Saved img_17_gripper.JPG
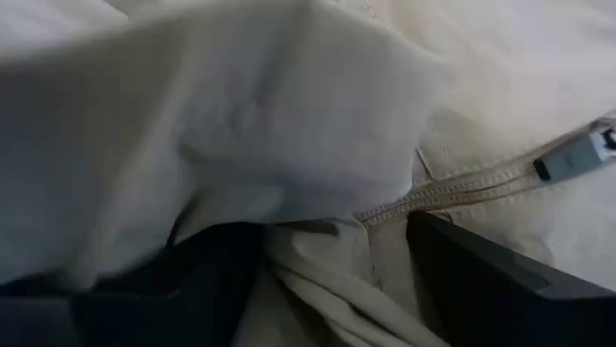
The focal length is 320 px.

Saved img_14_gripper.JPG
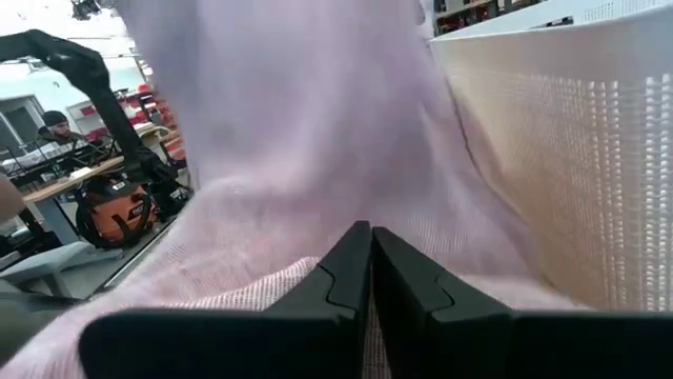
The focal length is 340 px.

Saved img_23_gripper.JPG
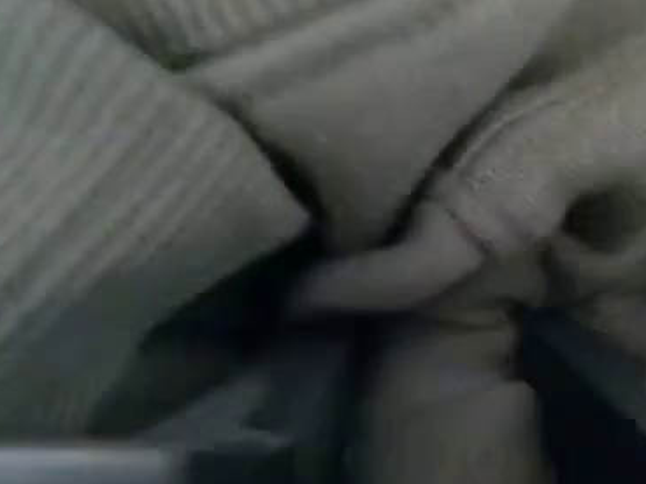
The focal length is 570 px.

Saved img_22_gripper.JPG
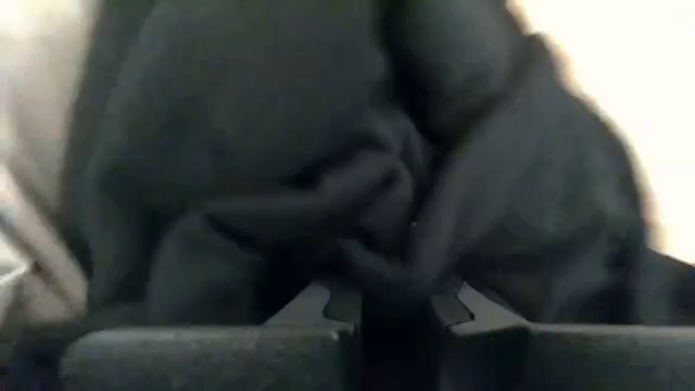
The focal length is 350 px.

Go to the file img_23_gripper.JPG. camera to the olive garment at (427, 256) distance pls It's roughly 0.078m from the lens.
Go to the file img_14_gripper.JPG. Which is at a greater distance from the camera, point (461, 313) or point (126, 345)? Looks like point (461, 313).
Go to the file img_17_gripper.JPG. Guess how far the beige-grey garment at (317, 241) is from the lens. About 0.092m.
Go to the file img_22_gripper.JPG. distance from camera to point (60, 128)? Maybe 0.110m.
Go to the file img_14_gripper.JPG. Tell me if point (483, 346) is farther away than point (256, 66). no
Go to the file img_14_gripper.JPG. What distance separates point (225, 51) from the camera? That's 0.160m.
